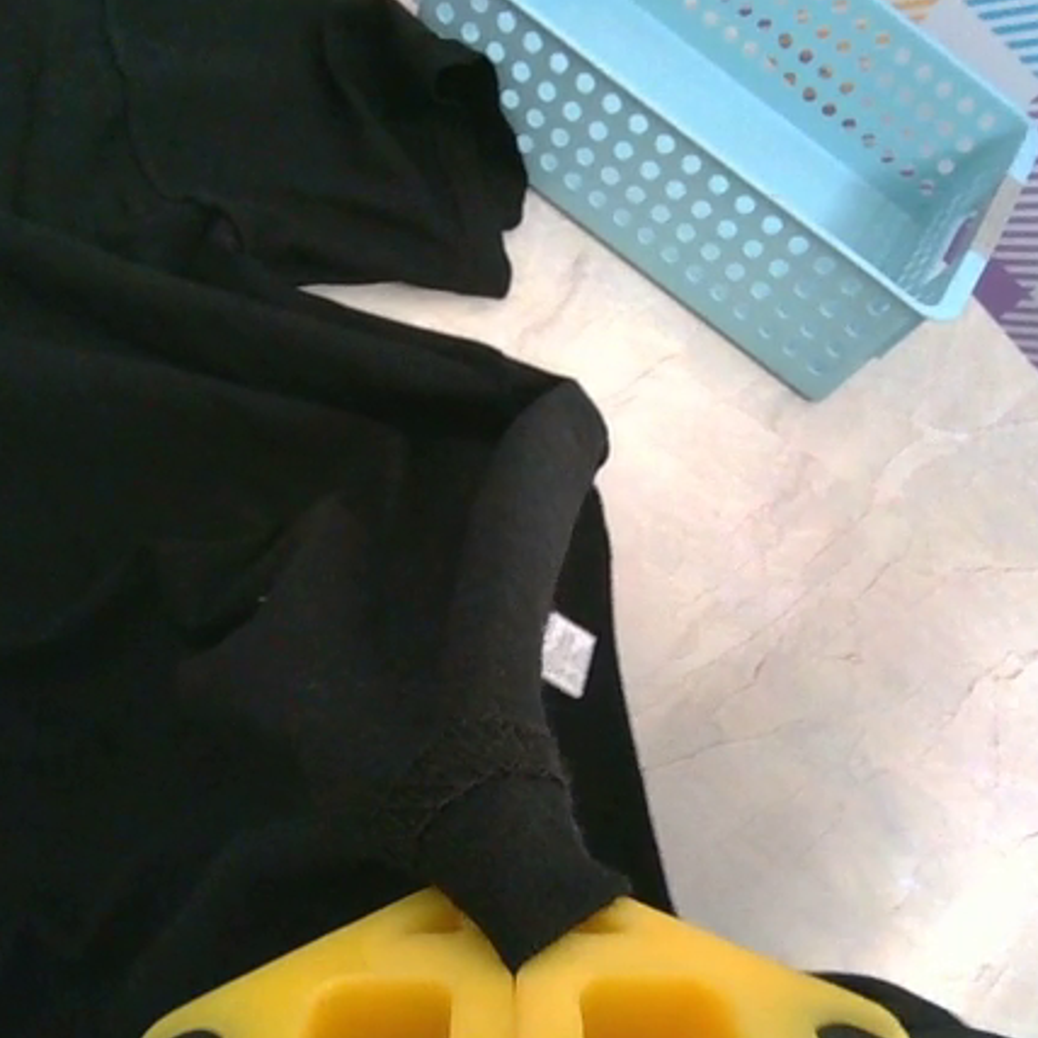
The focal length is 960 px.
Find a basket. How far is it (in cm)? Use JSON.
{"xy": [772, 144], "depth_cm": 56.2}
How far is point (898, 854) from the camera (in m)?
0.382
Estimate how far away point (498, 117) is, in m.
0.441
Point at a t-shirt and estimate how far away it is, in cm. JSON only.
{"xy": [163, 561], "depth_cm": 31.8}
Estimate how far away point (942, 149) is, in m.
0.547
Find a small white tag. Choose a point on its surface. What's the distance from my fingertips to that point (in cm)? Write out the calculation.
Where the fingertips would meet: at (515, 926), depth ~ 9.3 cm
Small white tag: at (566, 641), depth ~ 35.9 cm
Ahead = object depth - fingertip depth = 35.9 - 9.3 = 26.6 cm
Right of the fingertips ~ 2.1 cm
Down from the fingertips ~ -0.7 cm
Straight-line distance = sqrt(ahead**2 + right**2 + down**2) = sqrt(26.6**2 + 2.1**2 + (-0.7)**2) = 26.7 cm
